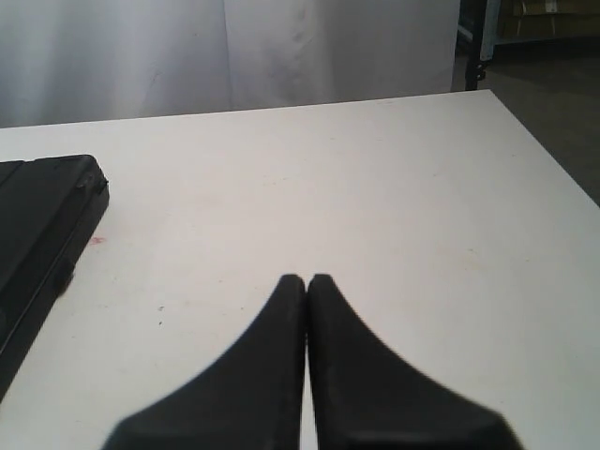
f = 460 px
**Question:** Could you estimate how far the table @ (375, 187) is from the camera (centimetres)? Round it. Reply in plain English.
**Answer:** The depth of the table @ (375, 187) is 48 cm.

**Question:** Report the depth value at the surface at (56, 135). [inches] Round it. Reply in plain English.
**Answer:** The surface at (56, 135) has a depth from the camera of 26 in.

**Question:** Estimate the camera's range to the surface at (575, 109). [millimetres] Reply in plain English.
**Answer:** The range from the camera to the surface at (575, 109) is 2052 mm.

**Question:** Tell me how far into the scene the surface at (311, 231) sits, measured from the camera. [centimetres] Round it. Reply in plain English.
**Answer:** The distance from the camera to the surface at (311, 231) is 43 cm.

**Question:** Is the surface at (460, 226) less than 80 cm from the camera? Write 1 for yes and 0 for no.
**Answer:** 1

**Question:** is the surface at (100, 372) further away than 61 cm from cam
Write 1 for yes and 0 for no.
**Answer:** 0

